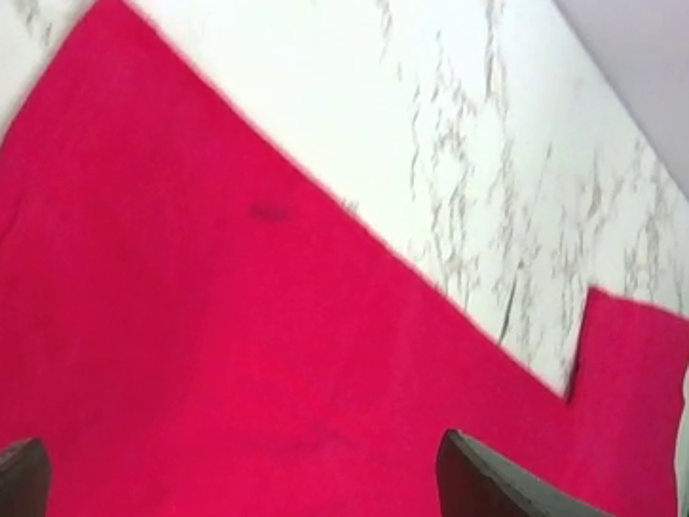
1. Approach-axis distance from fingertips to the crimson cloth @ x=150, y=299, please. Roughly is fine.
~5in.
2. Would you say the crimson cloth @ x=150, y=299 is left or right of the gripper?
Left.
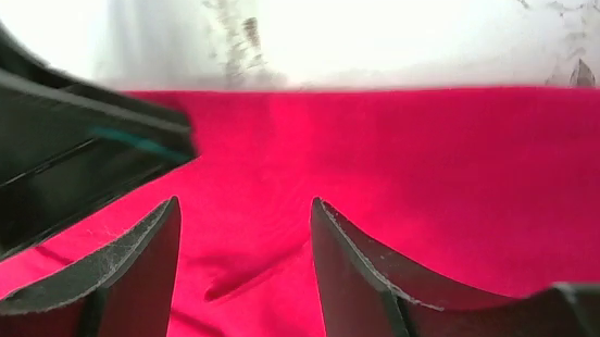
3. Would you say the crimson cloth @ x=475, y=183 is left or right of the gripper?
Right.
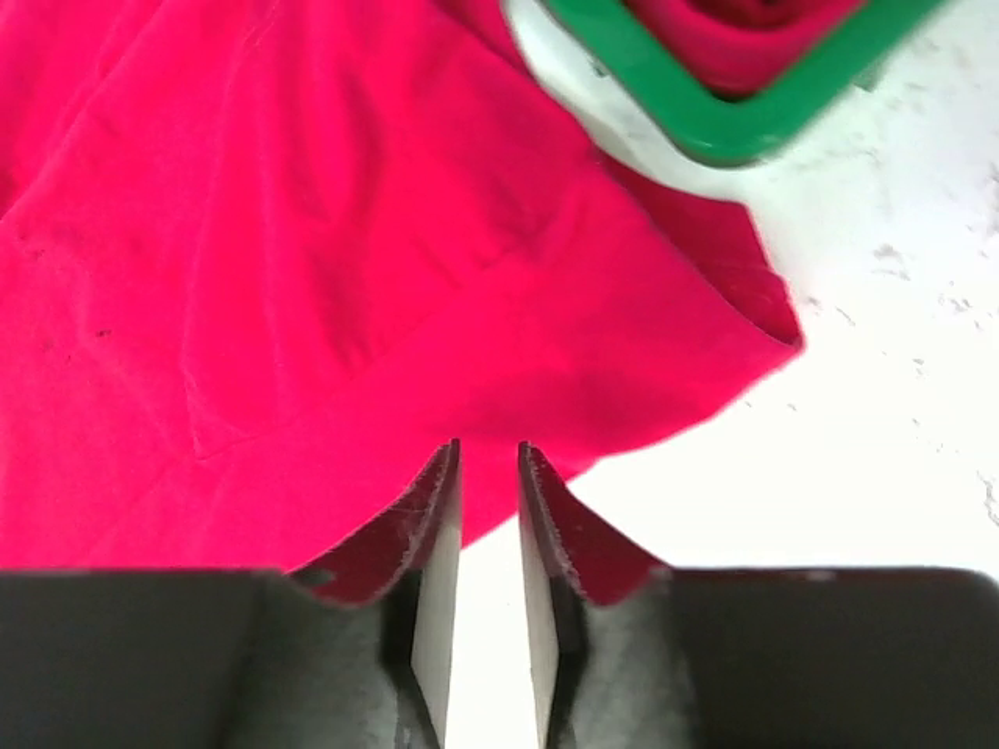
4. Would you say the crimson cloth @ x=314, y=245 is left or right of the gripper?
Left.
